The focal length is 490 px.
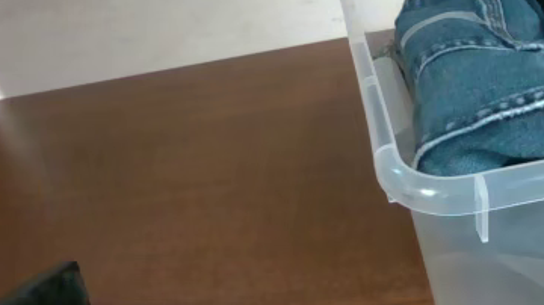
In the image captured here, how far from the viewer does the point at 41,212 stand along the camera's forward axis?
0.470 metres

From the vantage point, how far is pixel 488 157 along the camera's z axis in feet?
0.645

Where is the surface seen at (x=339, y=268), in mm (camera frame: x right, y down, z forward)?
(44, 74, 319)

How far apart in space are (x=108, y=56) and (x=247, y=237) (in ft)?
1.386

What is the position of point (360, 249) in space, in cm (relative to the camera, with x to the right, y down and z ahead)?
(5.9, 6.4, 32.5)

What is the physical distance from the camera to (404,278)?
0.978 ft

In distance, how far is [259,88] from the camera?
0.556 meters

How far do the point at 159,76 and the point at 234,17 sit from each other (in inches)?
5.09

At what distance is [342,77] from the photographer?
0.525 metres

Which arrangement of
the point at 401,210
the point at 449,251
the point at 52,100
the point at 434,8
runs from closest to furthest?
1. the point at 449,251
2. the point at 434,8
3. the point at 401,210
4. the point at 52,100

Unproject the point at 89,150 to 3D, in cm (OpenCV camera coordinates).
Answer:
(-18.8, -0.4, 54.0)

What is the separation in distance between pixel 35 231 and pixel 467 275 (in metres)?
0.373

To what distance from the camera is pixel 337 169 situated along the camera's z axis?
39.8 centimetres

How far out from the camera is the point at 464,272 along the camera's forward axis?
19.8 centimetres

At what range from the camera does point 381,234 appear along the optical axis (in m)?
0.331

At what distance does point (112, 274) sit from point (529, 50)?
314 mm

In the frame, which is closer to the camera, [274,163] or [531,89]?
[531,89]

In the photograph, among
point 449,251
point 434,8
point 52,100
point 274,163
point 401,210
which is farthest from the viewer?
point 52,100

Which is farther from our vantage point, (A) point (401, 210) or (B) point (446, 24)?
(A) point (401, 210)

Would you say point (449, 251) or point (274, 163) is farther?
point (274, 163)

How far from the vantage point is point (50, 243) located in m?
0.426

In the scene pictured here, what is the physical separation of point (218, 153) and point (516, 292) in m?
0.312

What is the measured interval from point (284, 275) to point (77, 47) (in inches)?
19.52
